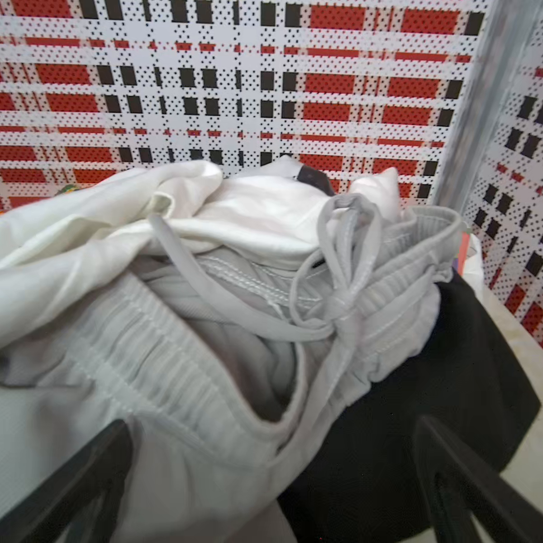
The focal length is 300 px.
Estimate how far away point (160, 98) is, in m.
0.430
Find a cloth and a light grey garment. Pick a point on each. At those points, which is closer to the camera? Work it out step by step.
Cloth: at (354, 498), depth: about 12.9 cm
Light grey garment: at (230, 404), depth: about 9.6 cm
Comparison: 9.6 < 12.9
Answer: light grey garment
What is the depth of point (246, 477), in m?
0.104
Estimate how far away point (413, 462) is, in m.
0.132
